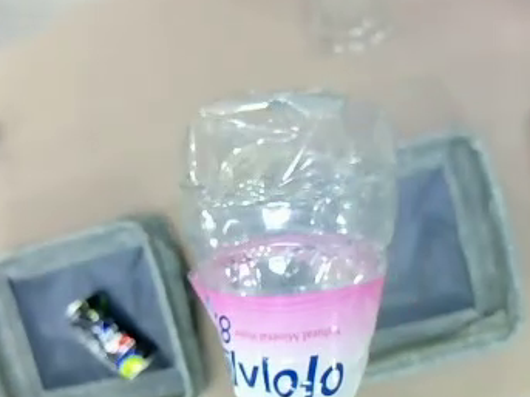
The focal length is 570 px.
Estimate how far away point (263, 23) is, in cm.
59.7
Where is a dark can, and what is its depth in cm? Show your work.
Location: (125, 354)
Edge pixels: (78, 301), (139, 371)
Apparent size = √((139 - 78)² + (371 - 301)²) = 93 px
True size ≈ 10.9 cm
Depth = focal length · true size / apparent size = 570 · 10.9 / 93 = 66.8 cm
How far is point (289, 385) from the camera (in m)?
0.108
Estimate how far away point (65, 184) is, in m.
0.674
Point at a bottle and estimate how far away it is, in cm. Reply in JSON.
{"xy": [291, 170], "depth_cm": 10.1}
